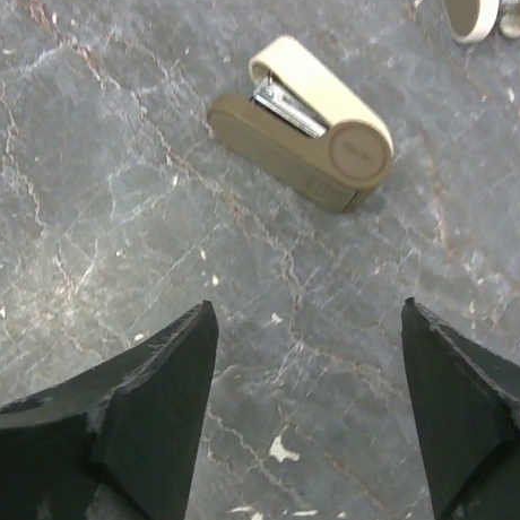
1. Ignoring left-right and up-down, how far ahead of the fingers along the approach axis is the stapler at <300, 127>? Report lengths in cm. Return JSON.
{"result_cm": 6.5}
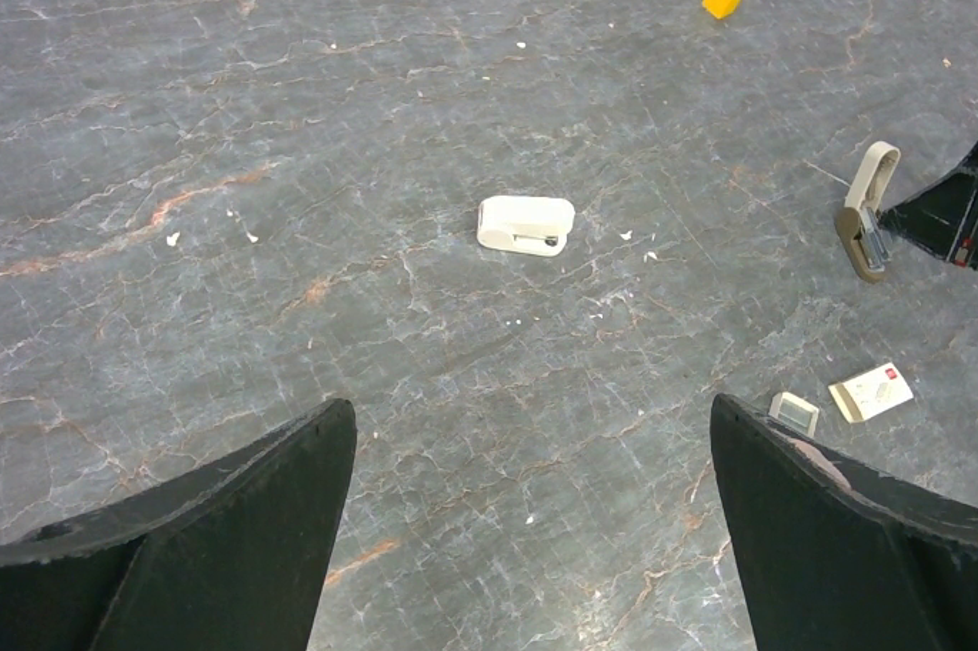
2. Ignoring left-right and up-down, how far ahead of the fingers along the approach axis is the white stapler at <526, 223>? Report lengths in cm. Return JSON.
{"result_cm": 24.8}
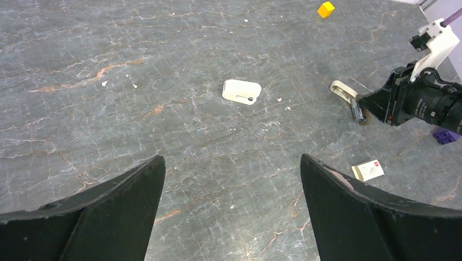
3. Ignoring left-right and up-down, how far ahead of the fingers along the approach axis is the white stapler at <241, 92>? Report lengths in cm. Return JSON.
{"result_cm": 23.7}
